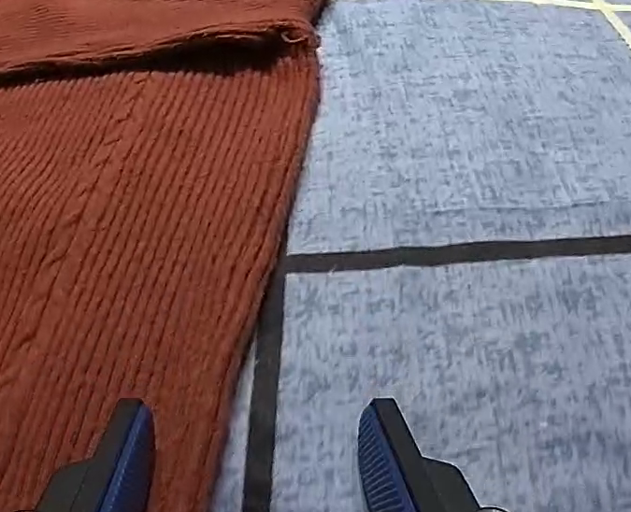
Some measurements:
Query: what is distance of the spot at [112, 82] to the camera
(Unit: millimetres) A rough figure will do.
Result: About 211 mm.
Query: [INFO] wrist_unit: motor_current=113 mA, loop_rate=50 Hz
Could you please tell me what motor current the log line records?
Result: 113 mA
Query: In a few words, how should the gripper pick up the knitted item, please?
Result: Pinch a fold gently, avoiding snags.
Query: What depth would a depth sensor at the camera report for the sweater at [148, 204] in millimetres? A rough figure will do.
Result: Depth: 164 mm.
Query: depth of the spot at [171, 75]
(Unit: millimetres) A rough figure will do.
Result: I'd estimate 209 mm.
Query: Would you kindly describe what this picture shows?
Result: A rust-coloured ribbed knit garment lies on a greyish-blue fabric with dark and pale yellow lines, with two black and blue gripper fingers in the foreground.
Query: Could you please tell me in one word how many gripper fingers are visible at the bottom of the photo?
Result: Two
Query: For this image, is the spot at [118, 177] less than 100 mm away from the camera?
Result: No.
